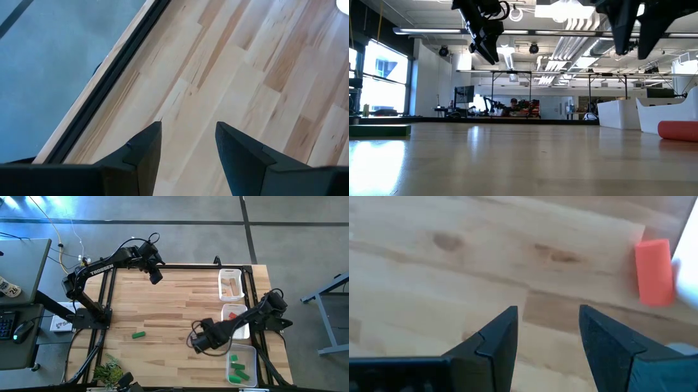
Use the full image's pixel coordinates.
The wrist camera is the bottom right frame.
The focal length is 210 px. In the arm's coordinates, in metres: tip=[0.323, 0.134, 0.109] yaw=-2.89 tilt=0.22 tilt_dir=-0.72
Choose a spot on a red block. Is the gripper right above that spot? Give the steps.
Red block: pixel (654, 272)
Going straight down, the gripper lands at: (555, 276)
Gap right in the picture ≈ 0.092 m
Gap up in the picture ≈ 0.009 m
Picture right, in the arm's axes = (cos(yaw), sin(yaw)) = (cos(-2.89), sin(-2.89)) = (-0.969, -0.249)
Picture up, in the arm's axes = (-sin(yaw), cos(yaw)) = (0.249, -0.969)
Move = gap right × picture right + gap up × picture up = 0.092 × (-0.969, -0.249) + 0.009 × (0.249, -0.969) = (-0.087, -0.032) m
Target = tip + move = (0.323, 0.134) + (-0.087, -0.032) = (0.236, 0.102) m
Distance to move = √((-0.087)² + (-0.032)²) = 0.093 m
Lined up (within 0.02 m)? 0.093 ≥ 0.02, so no
